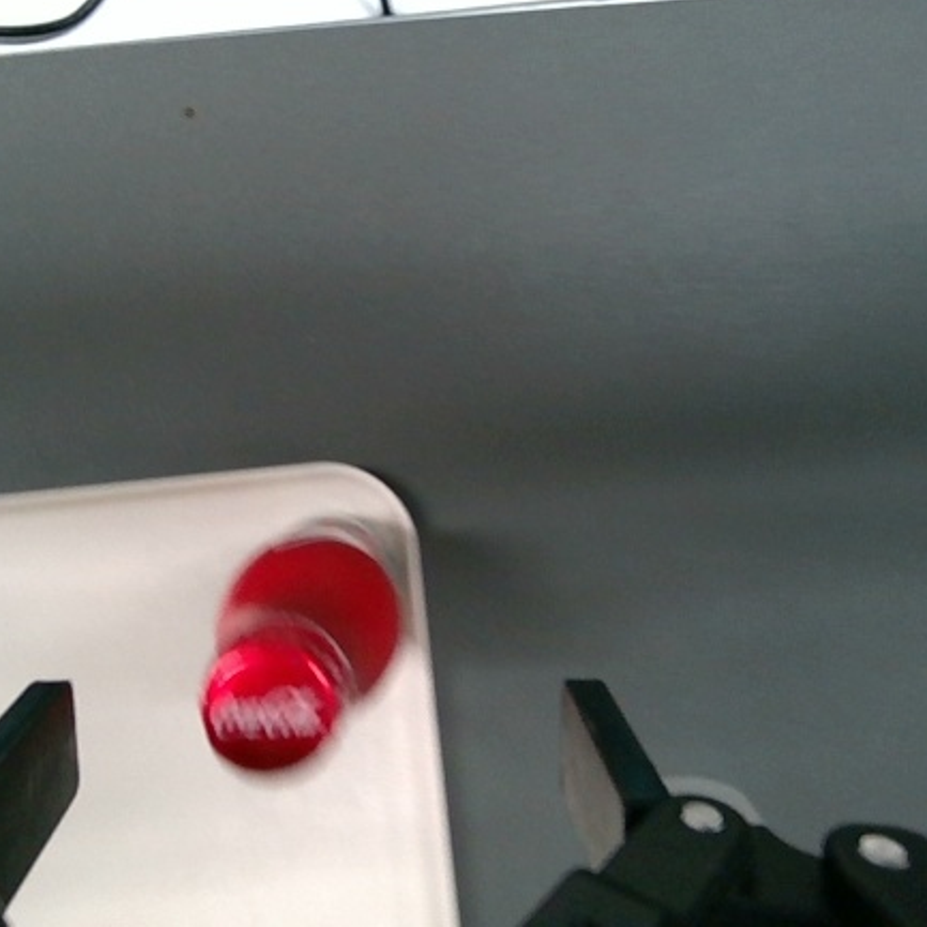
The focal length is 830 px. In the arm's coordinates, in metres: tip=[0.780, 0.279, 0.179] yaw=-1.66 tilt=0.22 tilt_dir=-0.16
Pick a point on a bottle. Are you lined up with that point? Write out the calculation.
Bottle: at (287, 660)
Where the gripper would land: (313, 679)
Error right in the image ≈ -0.005 m
Error up in the image ≈ 0.005 m
Image right, in the arm's axes = (cos(yaw), sin(yaw)) = (cos(-1.66), sin(-1.66)) = (-0.089, -0.996)
Image up, in the arm's axes = (-sin(yaw), cos(yaw)) = (0.996, -0.089)
Move = error right * image right + error up * image up = -0.005 * (-0.089, -0.996) + 0.005 * (0.996, -0.089) = (0.005, 0.005) m
Goal = tip + move = (0.780, 0.279) + (0.005, 0.005) = (0.785, 0.284) m
Distance to move = sqrt(0.005^2 + 0.005^2) = 0.007 m
Lined up (within 0.02 m)? 0.007 < 0.02, so yes
